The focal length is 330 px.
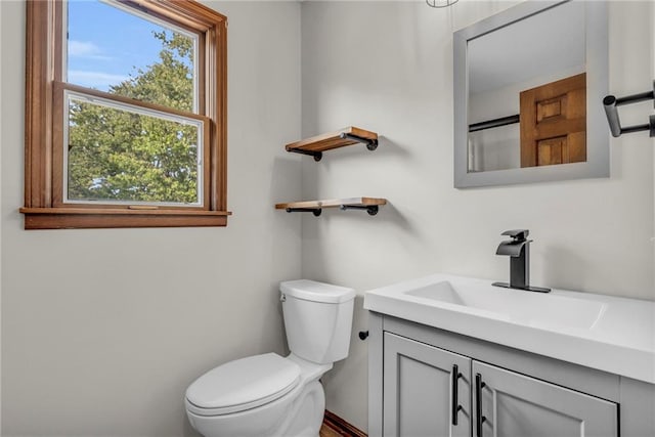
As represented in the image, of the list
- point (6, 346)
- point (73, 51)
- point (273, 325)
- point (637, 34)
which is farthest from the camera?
point (273, 325)

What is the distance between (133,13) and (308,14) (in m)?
0.98

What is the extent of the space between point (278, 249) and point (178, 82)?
1.03 metres

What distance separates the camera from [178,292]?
154 centimetres

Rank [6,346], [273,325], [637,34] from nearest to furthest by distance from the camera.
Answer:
1. [637,34]
2. [6,346]
3. [273,325]

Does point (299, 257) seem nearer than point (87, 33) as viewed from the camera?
No

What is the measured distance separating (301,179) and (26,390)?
5.07 ft

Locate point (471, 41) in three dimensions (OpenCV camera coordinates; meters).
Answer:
(0.58, -0.71, 1.31)

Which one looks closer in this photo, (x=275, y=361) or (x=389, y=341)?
(x=389, y=341)

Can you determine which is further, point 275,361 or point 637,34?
point 275,361

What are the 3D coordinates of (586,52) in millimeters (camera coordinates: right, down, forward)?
(826, -528, 1039)

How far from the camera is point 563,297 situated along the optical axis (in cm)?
99

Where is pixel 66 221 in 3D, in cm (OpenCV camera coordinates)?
(-99, 1, 124)

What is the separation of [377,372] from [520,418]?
0.41 m

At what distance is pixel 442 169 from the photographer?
1.39 m

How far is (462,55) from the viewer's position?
1326mm

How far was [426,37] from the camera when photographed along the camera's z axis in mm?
1449

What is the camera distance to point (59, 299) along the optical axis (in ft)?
4.03

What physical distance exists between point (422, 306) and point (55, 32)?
1672 mm

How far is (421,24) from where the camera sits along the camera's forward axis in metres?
1.47

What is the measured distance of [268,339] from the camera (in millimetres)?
1888

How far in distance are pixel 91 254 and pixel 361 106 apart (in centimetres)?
140

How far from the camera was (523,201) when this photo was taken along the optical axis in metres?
1.17
